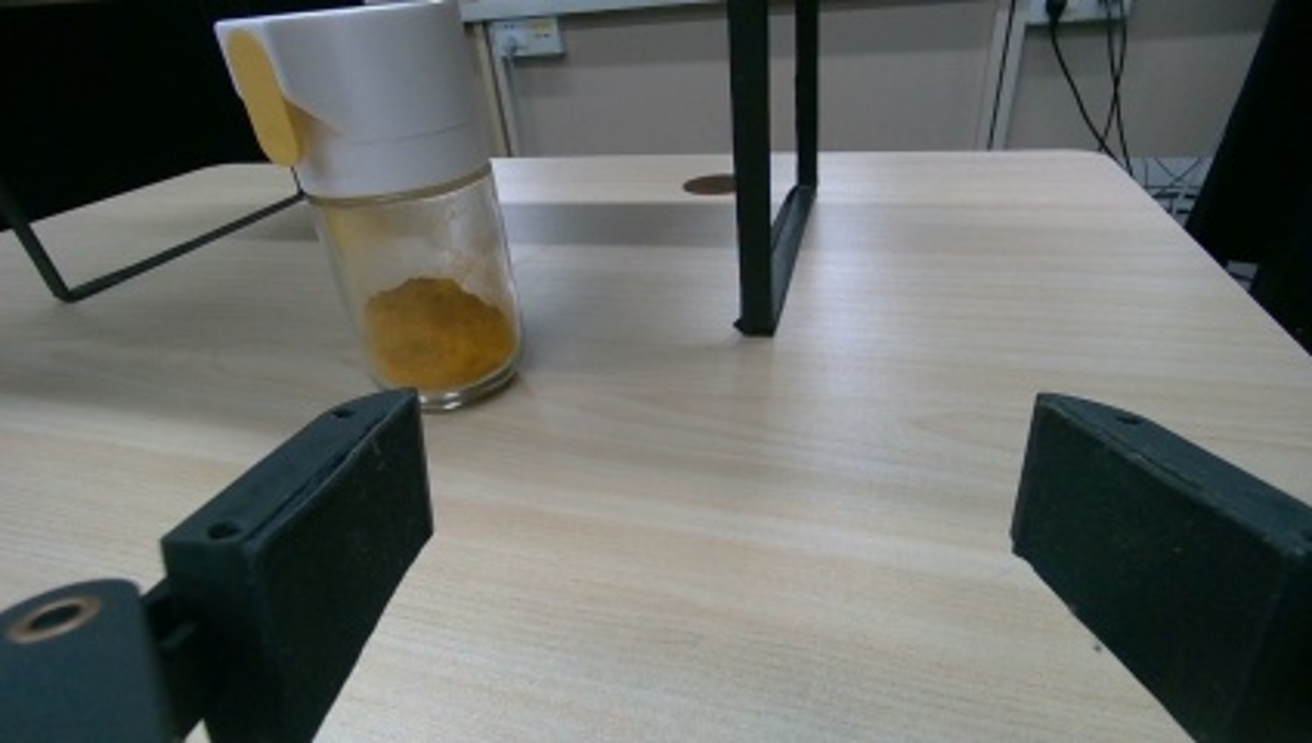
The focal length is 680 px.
- In this photo, which way must the small jar @ (416, 243) travel vertically to reach the spice jar @ (354, 75): up or down?
= up
- Would you say the small jar @ (416, 243) is wider than 13 centimetres? (yes/no)
= No
